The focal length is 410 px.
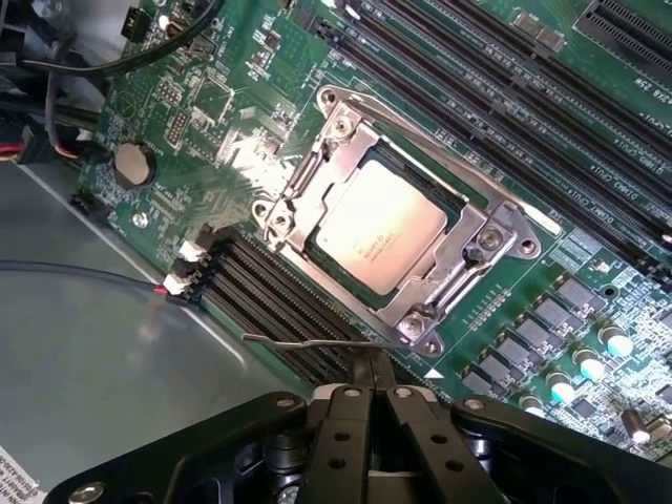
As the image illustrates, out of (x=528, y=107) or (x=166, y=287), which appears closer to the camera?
(x=528, y=107)

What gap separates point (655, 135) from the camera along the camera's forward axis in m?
0.128

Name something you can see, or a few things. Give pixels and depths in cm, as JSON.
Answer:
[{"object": "cpu", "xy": [380, 228], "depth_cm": 16.1}, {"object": "green board", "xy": [588, 306], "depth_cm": 14.9}, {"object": "thin metal lever rod", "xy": [315, 342], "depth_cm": 18.8}]

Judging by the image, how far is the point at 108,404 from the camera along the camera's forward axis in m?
0.147

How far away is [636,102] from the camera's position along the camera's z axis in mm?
130

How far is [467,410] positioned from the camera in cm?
10.3

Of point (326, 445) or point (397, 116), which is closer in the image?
point (326, 445)

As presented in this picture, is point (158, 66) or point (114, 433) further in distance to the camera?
point (158, 66)

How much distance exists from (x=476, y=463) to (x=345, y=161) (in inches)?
4.50

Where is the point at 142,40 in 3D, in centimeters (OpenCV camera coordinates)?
(-8.7, -9.7, 18.4)

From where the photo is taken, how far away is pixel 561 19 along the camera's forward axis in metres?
0.132

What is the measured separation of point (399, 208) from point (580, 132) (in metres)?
0.065

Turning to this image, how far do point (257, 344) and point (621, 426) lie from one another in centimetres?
15.6

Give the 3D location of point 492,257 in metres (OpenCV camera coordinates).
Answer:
(0.058, 0.000, 0.152)

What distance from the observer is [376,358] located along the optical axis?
0.487ft

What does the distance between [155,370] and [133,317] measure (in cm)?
2.9

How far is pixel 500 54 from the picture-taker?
5.42 inches

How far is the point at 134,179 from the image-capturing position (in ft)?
0.649
